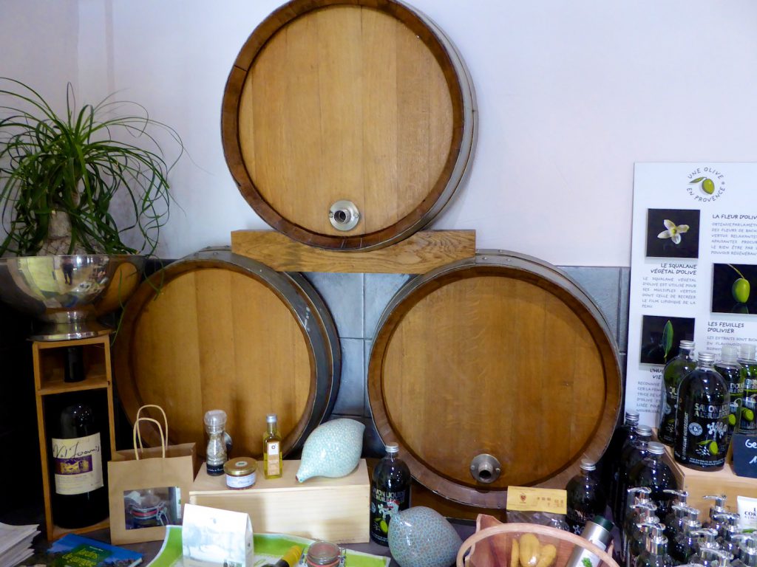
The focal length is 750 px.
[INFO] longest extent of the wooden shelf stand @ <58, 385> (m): 0.4
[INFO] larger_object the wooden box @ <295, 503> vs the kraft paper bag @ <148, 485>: wooden box
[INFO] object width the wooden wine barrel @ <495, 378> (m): 0.5
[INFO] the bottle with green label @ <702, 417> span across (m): 0.1
